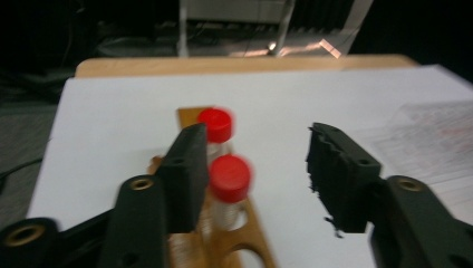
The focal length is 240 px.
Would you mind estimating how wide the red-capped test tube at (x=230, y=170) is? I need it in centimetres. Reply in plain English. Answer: The red-capped test tube at (x=230, y=170) is approximately 1.6 cm in width.
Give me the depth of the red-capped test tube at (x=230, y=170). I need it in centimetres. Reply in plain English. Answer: Along the camera's viewing axis, the red-capped test tube at (x=230, y=170) is 11.1 cm out.
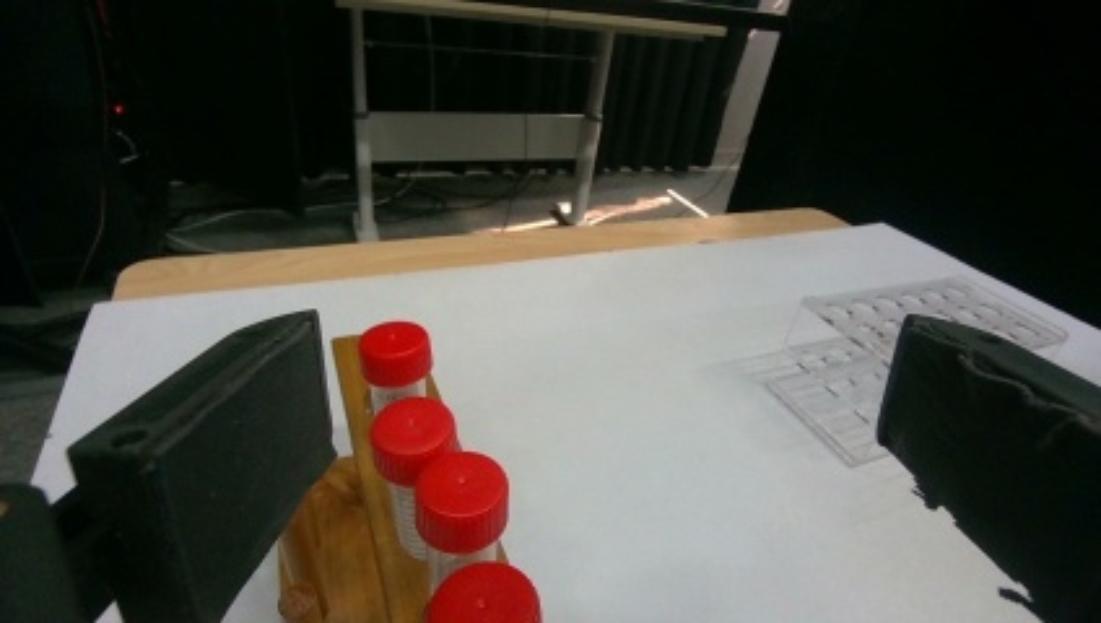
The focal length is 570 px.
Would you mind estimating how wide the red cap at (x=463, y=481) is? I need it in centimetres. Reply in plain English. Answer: The red cap at (x=463, y=481) is approximately 1.9 cm in width.
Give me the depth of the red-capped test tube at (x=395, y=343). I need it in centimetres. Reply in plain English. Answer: Along the camera's viewing axis, the red-capped test tube at (x=395, y=343) is 16.5 cm out.
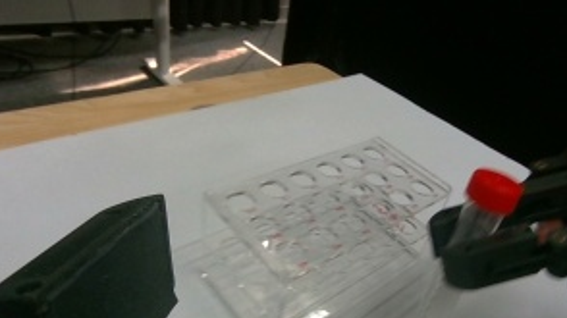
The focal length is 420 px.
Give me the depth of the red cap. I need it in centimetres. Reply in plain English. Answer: Along the camera's viewing axis, the red cap is 16.6 cm out.
